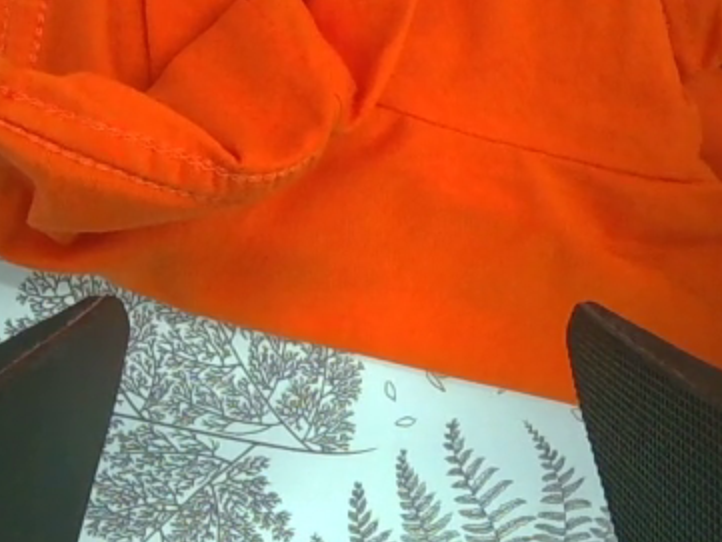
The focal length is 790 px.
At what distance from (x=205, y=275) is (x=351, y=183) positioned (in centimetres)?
4.8

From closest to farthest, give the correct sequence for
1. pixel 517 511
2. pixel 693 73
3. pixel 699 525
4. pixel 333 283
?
pixel 699 525 → pixel 333 283 → pixel 693 73 → pixel 517 511

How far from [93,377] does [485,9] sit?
15.5cm

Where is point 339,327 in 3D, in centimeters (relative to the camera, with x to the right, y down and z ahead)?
(-0.7, 1.7, 24.0)

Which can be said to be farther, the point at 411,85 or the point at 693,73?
the point at 693,73

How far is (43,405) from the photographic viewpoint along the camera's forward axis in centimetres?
11.2

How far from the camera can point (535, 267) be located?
249mm

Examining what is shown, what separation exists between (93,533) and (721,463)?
190 millimetres

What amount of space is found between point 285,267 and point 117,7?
0.276ft

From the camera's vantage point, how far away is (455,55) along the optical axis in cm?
22.3

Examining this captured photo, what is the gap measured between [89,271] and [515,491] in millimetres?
163

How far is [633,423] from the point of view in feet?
0.38

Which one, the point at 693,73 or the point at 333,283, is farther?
the point at 693,73

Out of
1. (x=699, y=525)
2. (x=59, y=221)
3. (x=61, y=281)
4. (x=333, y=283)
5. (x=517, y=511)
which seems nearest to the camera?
(x=699, y=525)

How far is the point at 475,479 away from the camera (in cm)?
27.0

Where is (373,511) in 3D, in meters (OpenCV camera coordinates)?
(0.004, 0.077, 0.258)

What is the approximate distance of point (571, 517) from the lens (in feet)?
0.94

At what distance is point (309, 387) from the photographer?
24.3 cm

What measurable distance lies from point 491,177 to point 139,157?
110mm

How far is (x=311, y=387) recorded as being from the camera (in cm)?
24.4

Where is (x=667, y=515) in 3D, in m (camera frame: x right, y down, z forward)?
(0.040, 0.032, 0.105)

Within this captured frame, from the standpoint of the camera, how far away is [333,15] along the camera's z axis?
198 mm

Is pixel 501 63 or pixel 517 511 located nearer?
pixel 501 63
